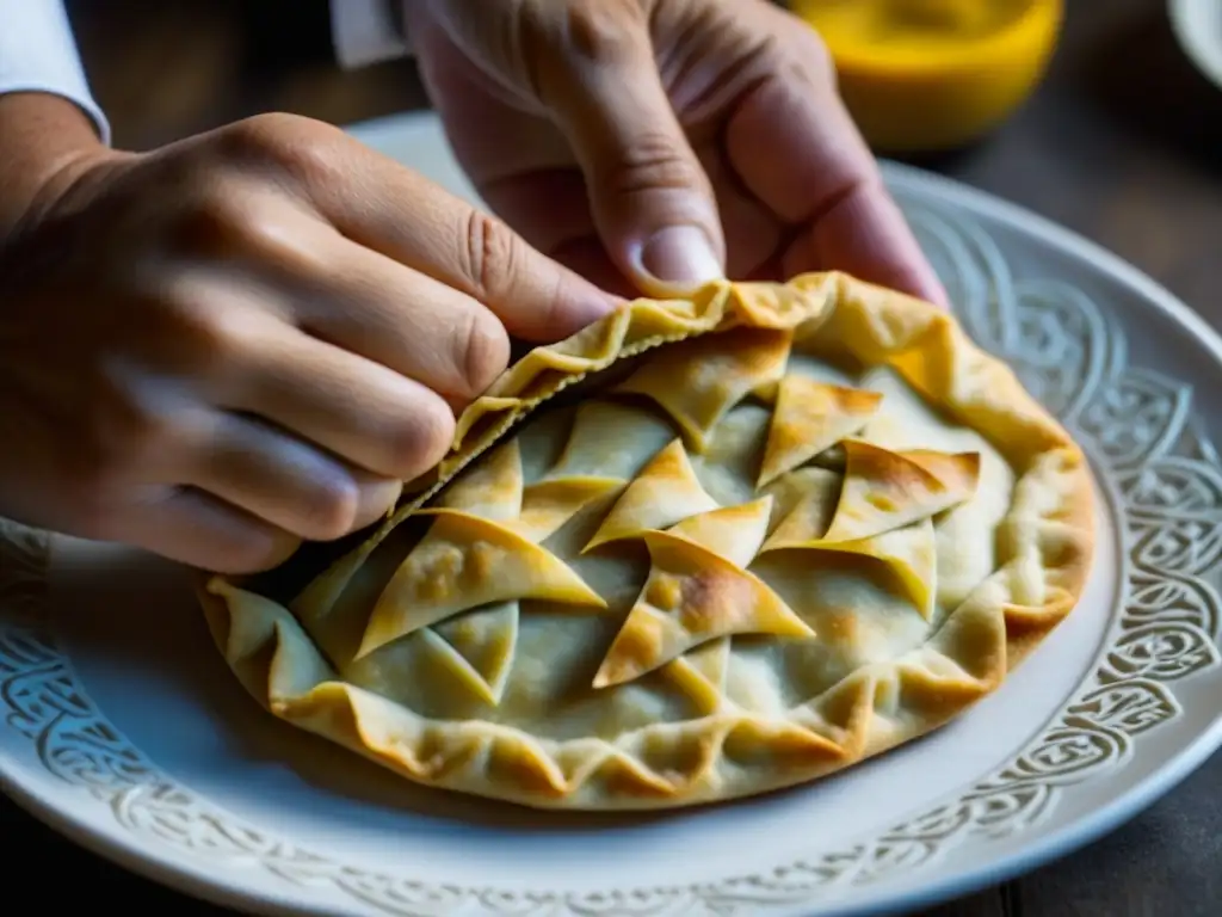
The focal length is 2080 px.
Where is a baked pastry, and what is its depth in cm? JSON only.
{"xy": [690, 560], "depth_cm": 39.9}
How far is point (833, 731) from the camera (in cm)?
38.8
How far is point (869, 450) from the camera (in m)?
0.42
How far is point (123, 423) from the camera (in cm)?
38.5
